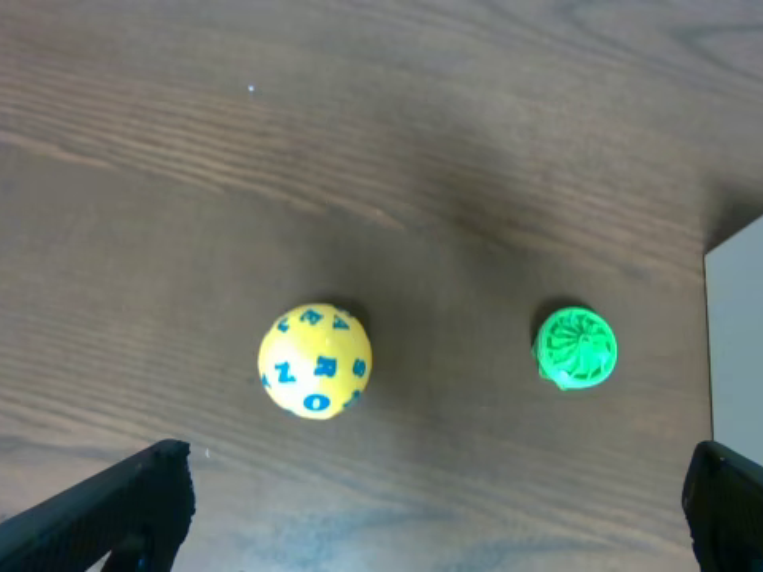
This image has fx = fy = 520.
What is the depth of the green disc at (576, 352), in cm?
32.7
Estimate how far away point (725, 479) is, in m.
0.09
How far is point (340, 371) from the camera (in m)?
0.28
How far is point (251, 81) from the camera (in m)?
0.41
